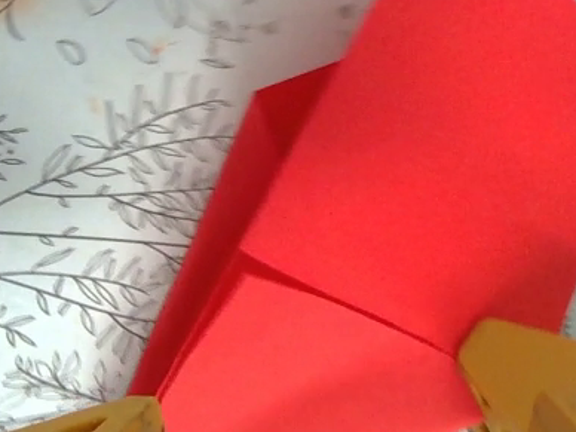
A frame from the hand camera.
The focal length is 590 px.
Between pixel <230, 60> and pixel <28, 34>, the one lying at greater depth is pixel <230, 60>.
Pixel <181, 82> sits 14 cm from the camera.
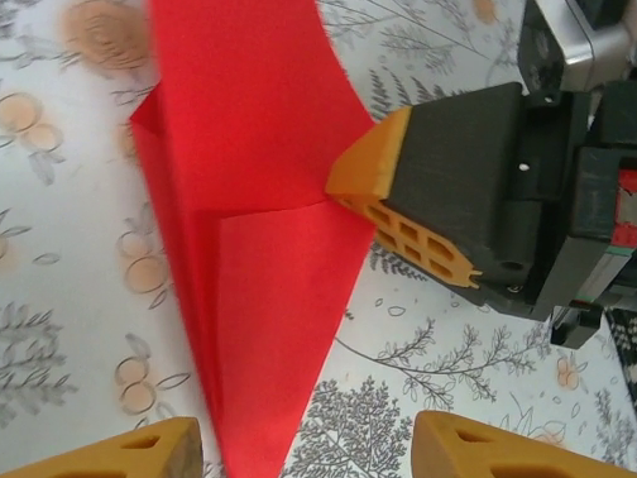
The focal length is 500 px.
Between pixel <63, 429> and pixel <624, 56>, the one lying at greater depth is pixel <624, 56>.
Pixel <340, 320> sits 18 cm from the camera.
